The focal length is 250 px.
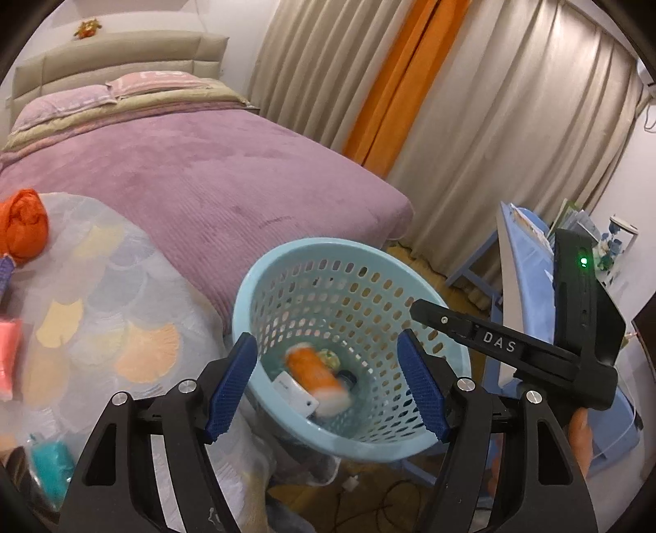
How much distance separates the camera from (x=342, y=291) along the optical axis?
37.2cm

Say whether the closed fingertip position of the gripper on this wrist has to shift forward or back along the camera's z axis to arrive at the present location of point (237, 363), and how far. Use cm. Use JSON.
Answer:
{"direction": "back", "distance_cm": 3.8}

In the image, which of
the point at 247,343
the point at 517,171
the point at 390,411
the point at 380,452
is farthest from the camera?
the point at 517,171

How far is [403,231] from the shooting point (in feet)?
4.17

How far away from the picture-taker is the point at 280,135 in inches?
45.93

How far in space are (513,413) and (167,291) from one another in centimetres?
22.4

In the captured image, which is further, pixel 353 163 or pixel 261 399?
pixel 353 163

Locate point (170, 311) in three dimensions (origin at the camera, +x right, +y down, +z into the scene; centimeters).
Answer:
(-11.8, 3.0, 16.0)

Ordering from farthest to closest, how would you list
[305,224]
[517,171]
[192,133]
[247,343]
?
[517,171]
[192,133]
[305,224]
[247,343]

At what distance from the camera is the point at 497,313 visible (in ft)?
4.37

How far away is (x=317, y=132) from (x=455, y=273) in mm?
1513

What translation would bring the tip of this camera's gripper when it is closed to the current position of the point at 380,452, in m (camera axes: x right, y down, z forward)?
(0.038, 0.097, 0.018)

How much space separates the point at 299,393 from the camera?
245 millimetres

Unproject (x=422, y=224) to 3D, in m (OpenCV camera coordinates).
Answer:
(0.662, -0.337, 1.683)

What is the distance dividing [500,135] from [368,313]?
4.935ft

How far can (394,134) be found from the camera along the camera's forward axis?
149.4 cm

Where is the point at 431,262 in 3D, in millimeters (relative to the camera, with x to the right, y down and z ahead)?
(764, -71, 1770)

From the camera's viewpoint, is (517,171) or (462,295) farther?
(462,295)

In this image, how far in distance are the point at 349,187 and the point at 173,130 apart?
861 millimetres

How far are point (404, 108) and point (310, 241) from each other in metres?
1.59

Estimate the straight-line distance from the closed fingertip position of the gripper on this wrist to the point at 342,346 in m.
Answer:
0.31

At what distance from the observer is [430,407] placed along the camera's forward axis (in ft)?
0.25

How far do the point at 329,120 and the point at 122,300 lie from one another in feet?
6.36

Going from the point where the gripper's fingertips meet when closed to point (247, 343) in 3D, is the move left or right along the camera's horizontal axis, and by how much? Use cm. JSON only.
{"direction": "left", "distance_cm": 3.6}

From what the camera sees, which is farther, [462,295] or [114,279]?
[462,295]

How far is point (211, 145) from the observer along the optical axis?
2.722ft

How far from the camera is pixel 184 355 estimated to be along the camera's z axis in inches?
5.70
